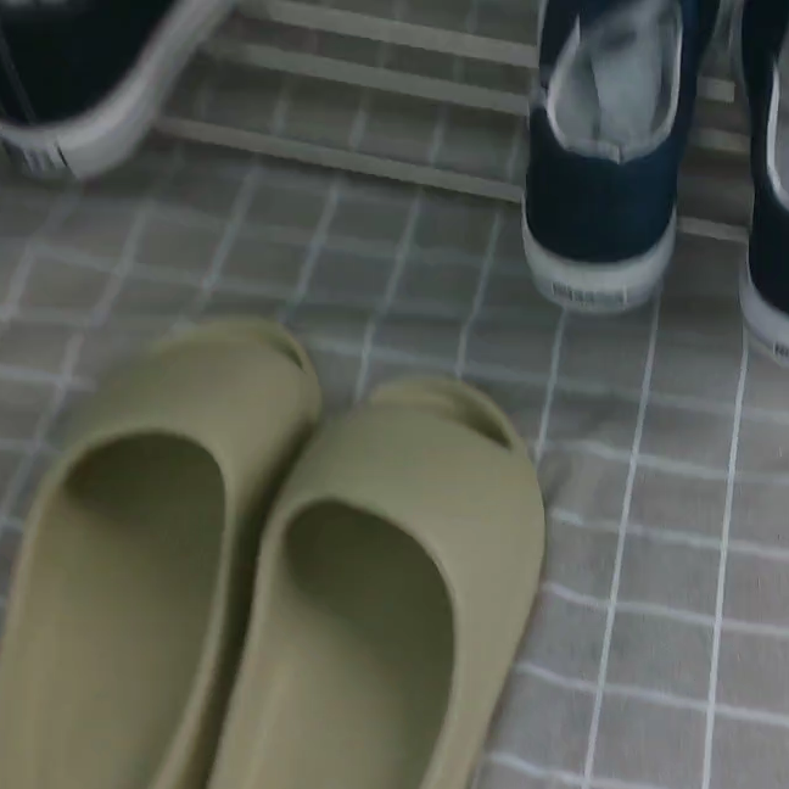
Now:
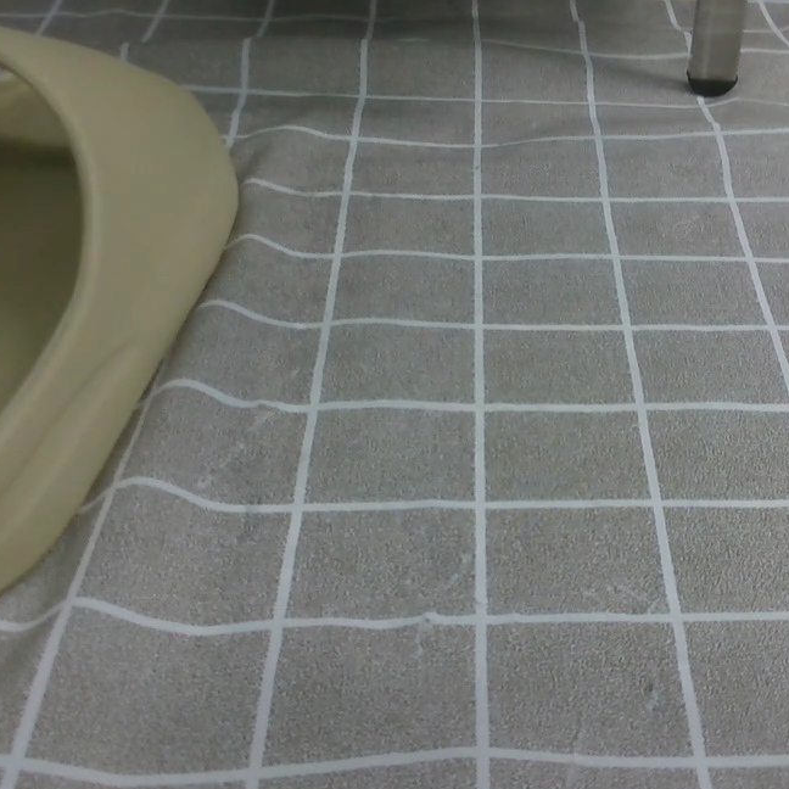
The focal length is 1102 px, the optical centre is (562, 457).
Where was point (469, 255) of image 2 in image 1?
[711, 617]
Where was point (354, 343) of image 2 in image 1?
[619, 714]
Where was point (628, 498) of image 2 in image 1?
out of view
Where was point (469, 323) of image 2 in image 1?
[704, 701]
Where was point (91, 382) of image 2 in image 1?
[447, 782]
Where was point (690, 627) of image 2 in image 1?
out of view
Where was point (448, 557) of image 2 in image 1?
out of view
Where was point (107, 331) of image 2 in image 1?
[460, 742]
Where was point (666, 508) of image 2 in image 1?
out of view
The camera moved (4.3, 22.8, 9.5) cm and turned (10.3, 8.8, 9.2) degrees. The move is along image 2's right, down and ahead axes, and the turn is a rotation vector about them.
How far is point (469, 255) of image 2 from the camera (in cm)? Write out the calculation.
Match in image 1: (711, 617)
Lens distortion: small
Corrected for the turn = (711, 617) rotated by (-10.3, -8.8, -9.2) degrees = (584, 810)
Shift in y = 810 - 255 = 555 px
Pixels from centre = 810 - 457 = 353 px
Depth = (focal length × move down - pixels from centre × move ahead) / shift = (1102 × 22.8 - 353 × 9.5) / 555 = (25125.6 - 3353.5) / 555 = 21772.1 / 555 = 39.2 cm
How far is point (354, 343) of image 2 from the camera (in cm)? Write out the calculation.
Match in image 1: (619, 714)
Lens distortion: small
Corrected for the turn = (619, 714) rotated by (-10.3, -8.8, -9.2) degrees = (508, 935)
Shift in y = 935 - 343 = 592 px
Pixels from centre = 935 - 457 = 478 px
Depth = (focal length × move down - pixels from centre × move ahead) / shift = (1102 × 22.8 - 478 × 9.5) / 592 = (25125.6 - 4541) / 592 = 20584.6 / 592 = 34.8 cm
